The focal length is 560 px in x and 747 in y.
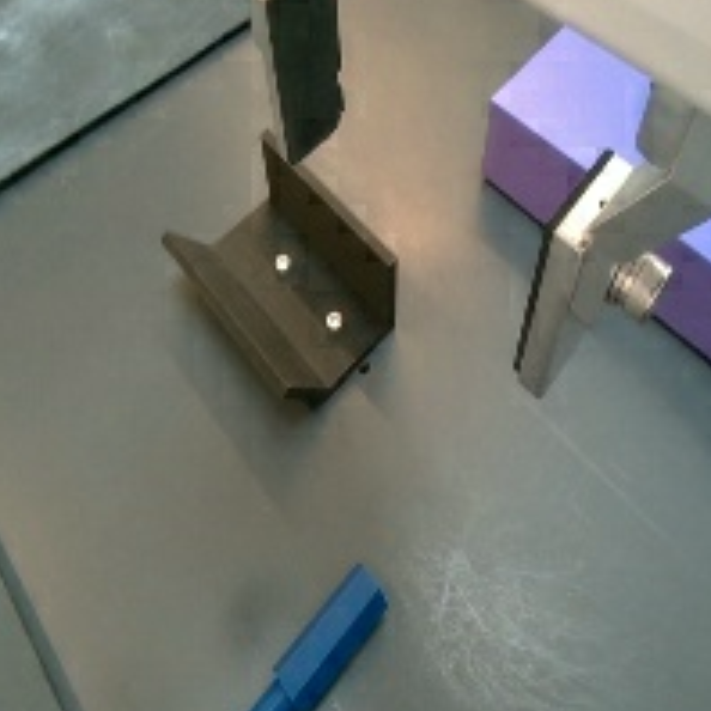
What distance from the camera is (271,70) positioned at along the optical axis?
152 millimetres

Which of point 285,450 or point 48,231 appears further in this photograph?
point 48,231

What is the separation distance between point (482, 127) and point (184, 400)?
27.2cm

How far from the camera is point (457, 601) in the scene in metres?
0.284

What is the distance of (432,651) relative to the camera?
27.5 centimetres

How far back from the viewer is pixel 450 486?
0.311 meters

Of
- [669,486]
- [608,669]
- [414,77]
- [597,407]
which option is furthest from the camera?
[414,77]

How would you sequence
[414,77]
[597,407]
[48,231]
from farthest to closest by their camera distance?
1. [414,77]
2. [48,231]
3. [597,407]

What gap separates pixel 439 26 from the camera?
0.495 meters

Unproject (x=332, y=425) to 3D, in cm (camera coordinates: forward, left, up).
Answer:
(33.1, 1.3, -3.1)

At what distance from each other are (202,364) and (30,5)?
257 millimetres

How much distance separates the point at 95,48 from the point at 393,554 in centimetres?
37.0

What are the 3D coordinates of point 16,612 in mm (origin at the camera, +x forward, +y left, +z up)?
(287, 169, -96)

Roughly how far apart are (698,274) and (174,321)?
320mm

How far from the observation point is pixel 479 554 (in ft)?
0.964

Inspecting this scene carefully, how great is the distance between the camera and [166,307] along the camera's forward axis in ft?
1.223

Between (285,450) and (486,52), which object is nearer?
(285,450)

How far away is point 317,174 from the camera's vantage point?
421 millimetres

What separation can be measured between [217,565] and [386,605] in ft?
0.299

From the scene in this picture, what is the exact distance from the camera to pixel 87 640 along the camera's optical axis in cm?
28.6

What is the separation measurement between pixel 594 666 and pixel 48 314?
0.360 m

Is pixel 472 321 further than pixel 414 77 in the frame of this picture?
No

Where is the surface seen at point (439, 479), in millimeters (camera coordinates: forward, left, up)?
(313, -48, -52)
